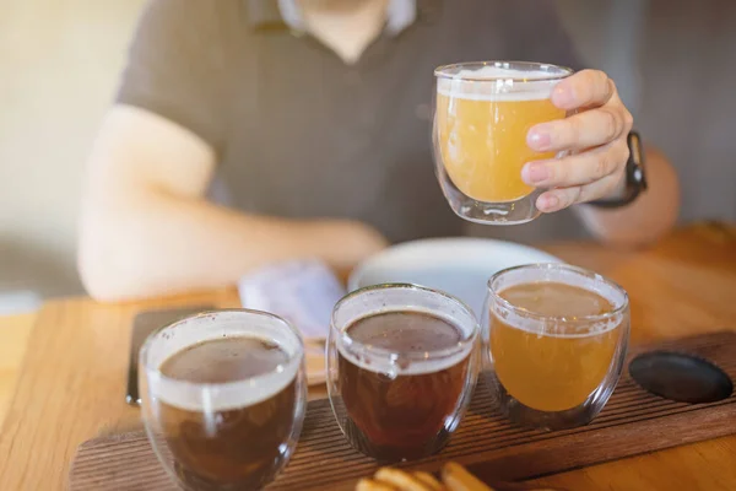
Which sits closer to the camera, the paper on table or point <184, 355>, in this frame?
Point <184, 355> is closer to the camera.
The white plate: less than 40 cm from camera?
no
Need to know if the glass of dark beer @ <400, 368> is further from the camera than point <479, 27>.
no
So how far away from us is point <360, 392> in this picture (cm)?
58.6 cm from the camera.
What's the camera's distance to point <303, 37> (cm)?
Maybe 111.6 cm.
